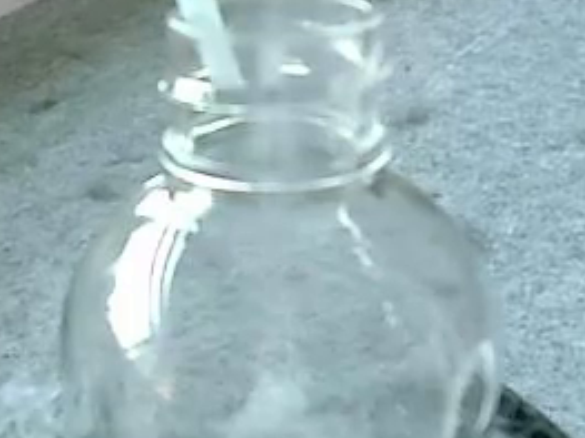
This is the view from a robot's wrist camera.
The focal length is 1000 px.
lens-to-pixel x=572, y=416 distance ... 0.309 m
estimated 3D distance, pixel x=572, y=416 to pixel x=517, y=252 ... 0.089 m
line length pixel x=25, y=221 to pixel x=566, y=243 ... 0.216 m
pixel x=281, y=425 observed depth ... 0.115 m
